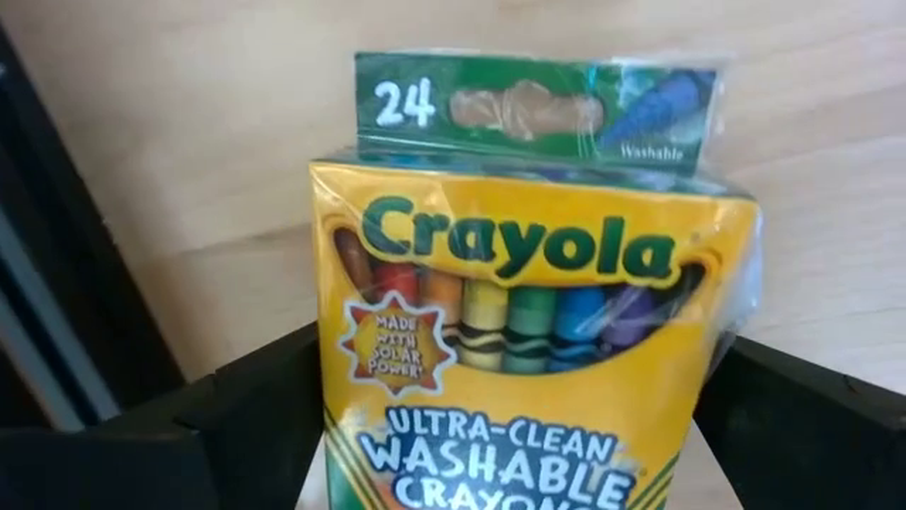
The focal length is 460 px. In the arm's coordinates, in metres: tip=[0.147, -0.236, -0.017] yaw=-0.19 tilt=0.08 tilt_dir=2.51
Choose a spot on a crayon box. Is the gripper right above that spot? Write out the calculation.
Crayon box: pixel (531, 333)
Going straight down, the gripper lands at: (499, 340)
Offset right in the image ≈ 0.004 m
Offset up in the image ≈ 0.019 m
Image right, in the arm's axes = (cos(yaw), sin(yaw)) = (cos(-0.19), sin(-0.19)) = (0.982, -0.189)
Image up, in the arm's axes = (-sin(yaw), cos(yaw)) = (0.189, 0.982)
Move = offset right * image right + offset up * image up = 0.004 * (0.982, -0.189) + 0.019 * (0.189, 0.982) = (0.008, 0.018) m
New position = tip + move = (0.147, -0.236) + (0.008, 0.018) = (0.155, -0.218) m
Distance to move = sqrt(0.008^2 + 0.018^2) = 0.01970 m
Lined up (within 0.02 m)? 0.01970 < 0.02, so yes
